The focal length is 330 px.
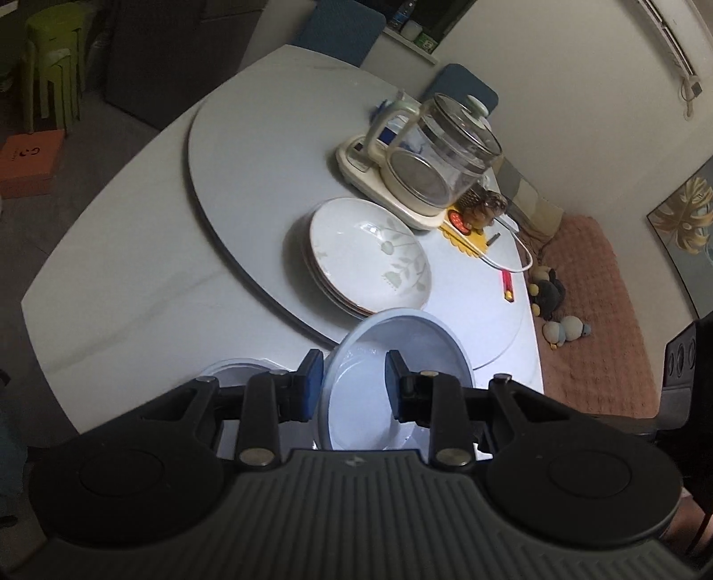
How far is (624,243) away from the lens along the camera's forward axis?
1.604 meters

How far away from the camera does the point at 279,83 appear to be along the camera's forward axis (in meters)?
0.683

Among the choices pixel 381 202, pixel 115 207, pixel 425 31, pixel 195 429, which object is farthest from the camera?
pixel 425 31

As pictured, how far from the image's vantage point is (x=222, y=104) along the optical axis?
534 mm

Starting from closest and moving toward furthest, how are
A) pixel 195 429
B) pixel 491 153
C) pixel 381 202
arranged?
1. pixel 195 429
2. pixel 491 153
3. pixel 381 202

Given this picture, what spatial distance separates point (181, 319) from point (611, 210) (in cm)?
249.2

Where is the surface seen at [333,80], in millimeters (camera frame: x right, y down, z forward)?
(-64, -581, 848)

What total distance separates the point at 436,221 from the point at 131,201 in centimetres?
50.5

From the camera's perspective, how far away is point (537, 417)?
0.259 feet

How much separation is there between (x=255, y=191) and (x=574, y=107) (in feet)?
6.332

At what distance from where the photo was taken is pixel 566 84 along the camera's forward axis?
4.443ft

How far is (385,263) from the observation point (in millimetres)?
480

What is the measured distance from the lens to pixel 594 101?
4.484 ft

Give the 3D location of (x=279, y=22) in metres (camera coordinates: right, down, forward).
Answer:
(-0.409, -1.388, 1.370)

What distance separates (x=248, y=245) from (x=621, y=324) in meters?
1.766

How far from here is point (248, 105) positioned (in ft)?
1.875

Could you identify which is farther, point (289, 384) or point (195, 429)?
point (289, 384)

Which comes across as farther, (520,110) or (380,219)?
(520,110)

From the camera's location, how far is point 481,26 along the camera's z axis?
1266 millimetres

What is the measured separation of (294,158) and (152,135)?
53.25 inches

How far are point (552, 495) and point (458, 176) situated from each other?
52.4 cm

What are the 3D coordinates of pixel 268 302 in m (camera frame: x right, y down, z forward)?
(-0.107, 0.027, 0.406)

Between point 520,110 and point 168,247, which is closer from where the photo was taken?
point 168,247
